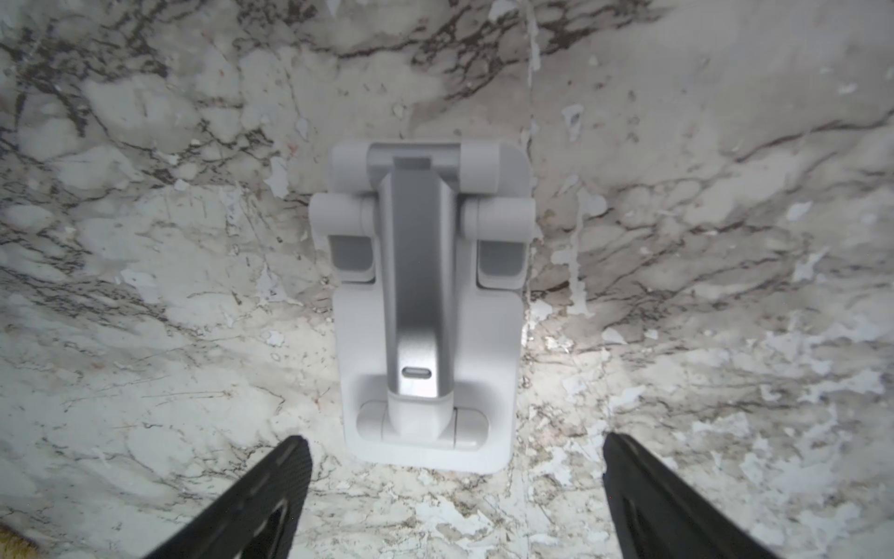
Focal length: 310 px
- How big is the sideways gap from the hand to the grey bar at (418, 270), and which way?
- left by 1.0 centimeters
- Locate a folded phone stand with one point.
- (425, 310)
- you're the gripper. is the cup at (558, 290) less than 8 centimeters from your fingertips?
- no cup in view
